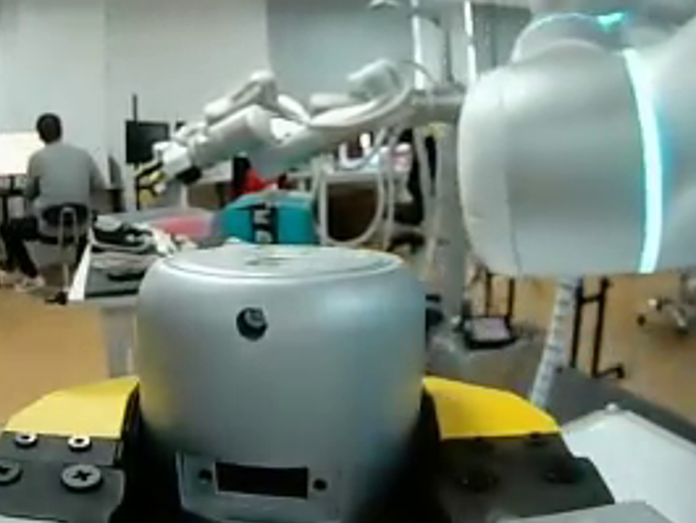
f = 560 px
Quick check: how far is the point at (224, 3) from the point at (484, 303)? Answer in m. Leave out the unit. 3.32
Quick check: how far is the point at (43, 353) from the point at (542, 348)? Answer in m. Leave out the unit. 2.39
Quick check: how far is the point at (22, 124) from the point at (353, 1)? Answer in m. Leave out the unit. 3.09
Find the depth of the point at (542, 348). Answer in m. Leave out the unit. 2.04
What is the depth value of the point at (455, 327)? Answer in m. Leave out the unit. 2.19
Checking: how far is the point at (224, 3) from my camera right now? Answer in m. Leave out the unit. 4.23
